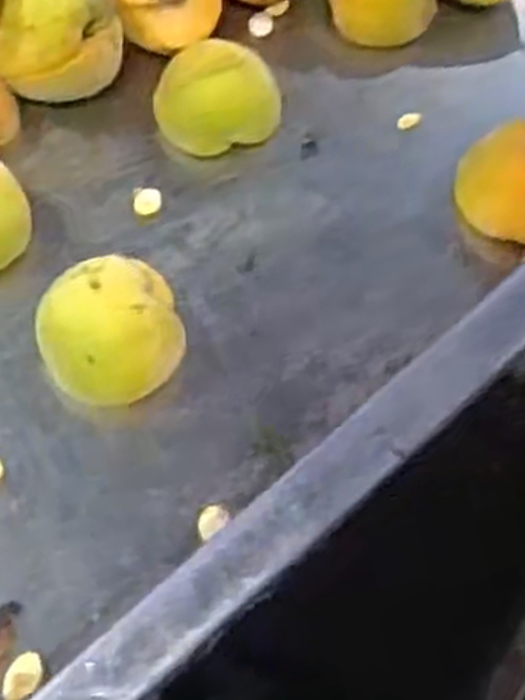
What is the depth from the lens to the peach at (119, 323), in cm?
39.1
